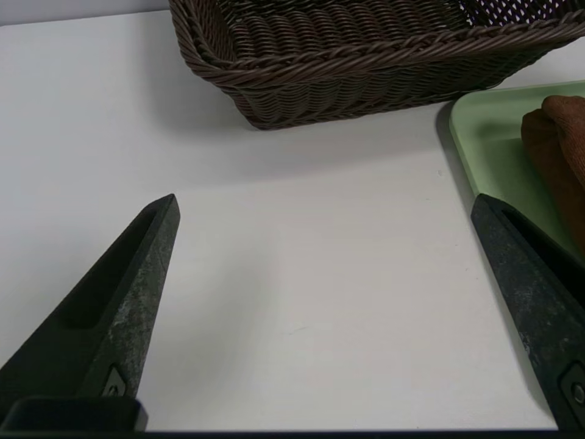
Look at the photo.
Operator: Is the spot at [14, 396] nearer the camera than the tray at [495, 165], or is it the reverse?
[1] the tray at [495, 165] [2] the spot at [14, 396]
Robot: 2
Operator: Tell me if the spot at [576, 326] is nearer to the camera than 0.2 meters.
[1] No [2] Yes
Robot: 2
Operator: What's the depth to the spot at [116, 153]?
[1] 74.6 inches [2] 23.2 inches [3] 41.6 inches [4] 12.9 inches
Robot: 4
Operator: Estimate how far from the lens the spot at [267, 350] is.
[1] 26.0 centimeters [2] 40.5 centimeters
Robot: 1
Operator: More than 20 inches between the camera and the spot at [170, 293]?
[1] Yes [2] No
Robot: 2
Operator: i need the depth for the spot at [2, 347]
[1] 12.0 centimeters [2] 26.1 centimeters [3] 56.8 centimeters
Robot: 2
